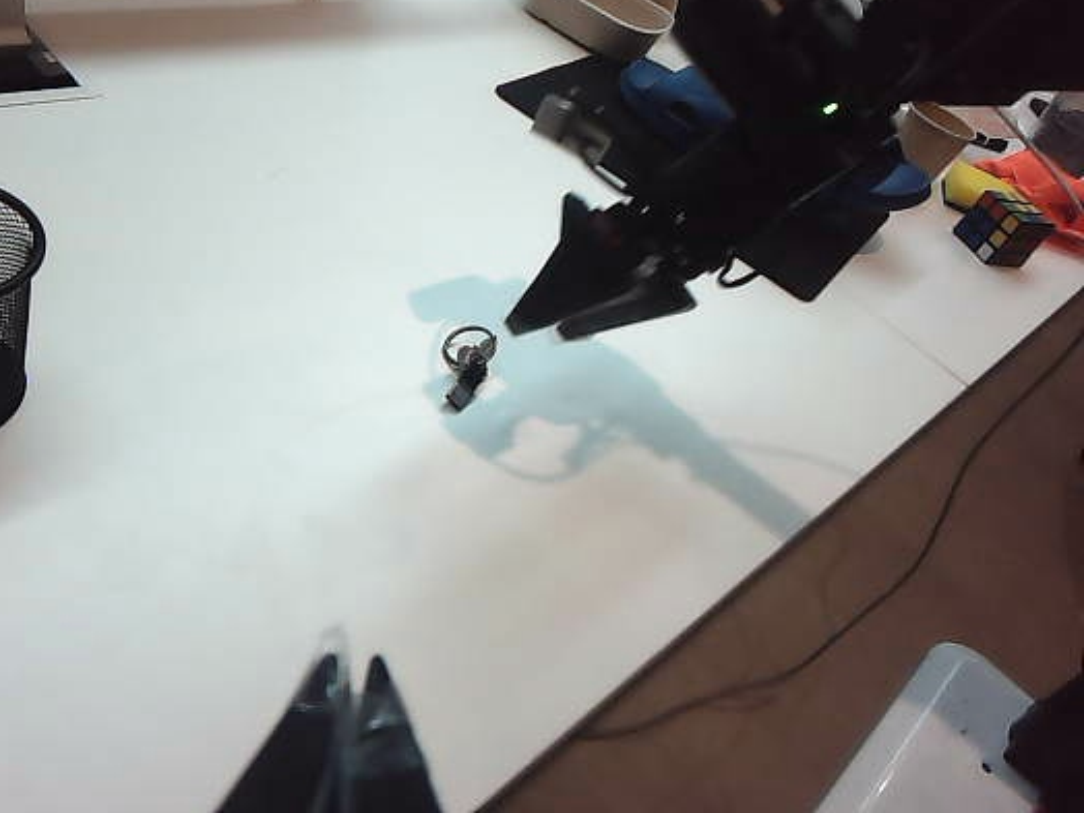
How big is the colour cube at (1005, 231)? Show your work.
Real span ≈ 7.7 cm
Edges: (976, 203), (1029, 255)
Apparent span = √((1029 − 976)² + (255 − 203)²) = 74 px
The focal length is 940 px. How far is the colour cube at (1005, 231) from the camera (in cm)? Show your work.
Depth = focal length × real span ÷ apparent span = 940 × 7.7 ÷ 74 = 97.8 cm
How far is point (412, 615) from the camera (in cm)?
46.0
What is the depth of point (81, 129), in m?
0.673
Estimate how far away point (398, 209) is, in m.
0.725
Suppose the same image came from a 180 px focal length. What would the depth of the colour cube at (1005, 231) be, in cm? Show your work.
Depth = focal length × real span ÷ apparent span = 180 × 7.7 ÷ 74 = 18.7 cm
